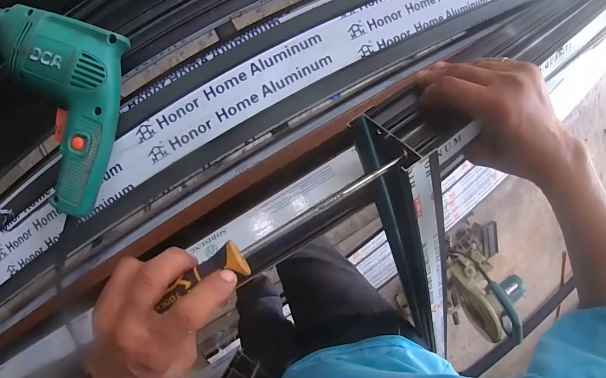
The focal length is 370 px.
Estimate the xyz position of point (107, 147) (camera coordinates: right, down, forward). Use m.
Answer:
(-0.183, -0.040, 0.305)

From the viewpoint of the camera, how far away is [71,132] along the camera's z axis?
0.28m

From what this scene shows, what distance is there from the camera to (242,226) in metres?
0.36

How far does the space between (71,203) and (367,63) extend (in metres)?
0.33

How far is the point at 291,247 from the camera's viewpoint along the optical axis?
38.9cm

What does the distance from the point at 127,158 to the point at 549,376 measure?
0.42 m

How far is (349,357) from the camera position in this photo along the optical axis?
1.666 feet

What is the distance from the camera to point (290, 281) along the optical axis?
2.676 feet

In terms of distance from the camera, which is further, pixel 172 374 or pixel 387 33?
pixel 387 33

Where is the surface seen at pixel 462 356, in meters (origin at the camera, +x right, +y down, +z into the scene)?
(0.981, 1.023, 1.915)

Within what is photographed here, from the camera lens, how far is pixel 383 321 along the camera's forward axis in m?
0.56

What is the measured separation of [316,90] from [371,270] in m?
1.08

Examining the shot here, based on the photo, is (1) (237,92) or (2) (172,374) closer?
(2) (172,374)

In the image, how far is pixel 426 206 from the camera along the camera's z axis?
0.29 m

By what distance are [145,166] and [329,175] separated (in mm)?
186

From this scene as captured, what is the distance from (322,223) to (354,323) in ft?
0.93

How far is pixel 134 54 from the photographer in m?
0.34

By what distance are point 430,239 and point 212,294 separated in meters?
0.21

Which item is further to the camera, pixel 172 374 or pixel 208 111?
pixel 208 111

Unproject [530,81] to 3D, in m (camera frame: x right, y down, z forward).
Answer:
(0.171, -0.081, 0.227)

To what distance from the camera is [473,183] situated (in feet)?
4.71
